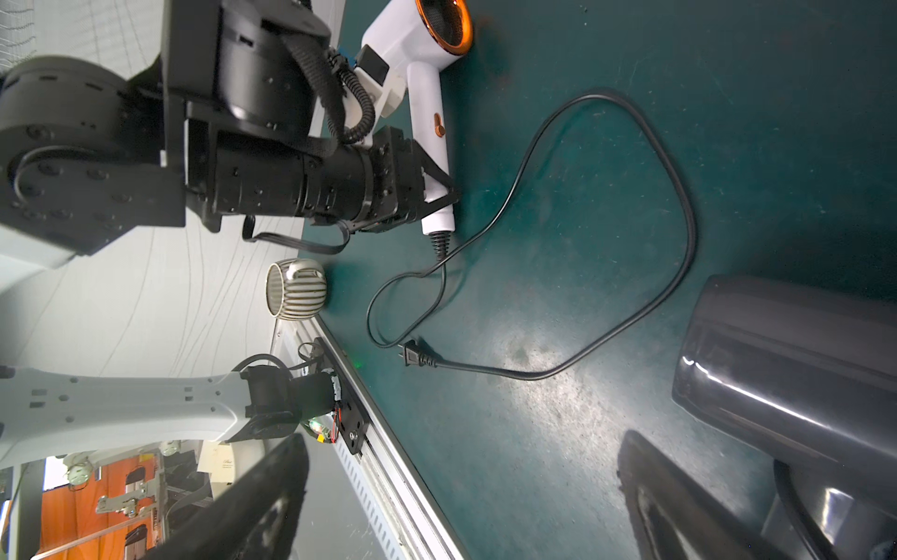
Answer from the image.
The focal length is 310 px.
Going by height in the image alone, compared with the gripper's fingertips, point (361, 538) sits lower.
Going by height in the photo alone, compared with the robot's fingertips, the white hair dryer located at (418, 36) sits higher.
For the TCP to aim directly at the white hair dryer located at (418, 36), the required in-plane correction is 4.1 cm left and 14.0 cm up.
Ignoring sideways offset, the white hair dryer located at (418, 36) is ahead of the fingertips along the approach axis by 28.8 cm.
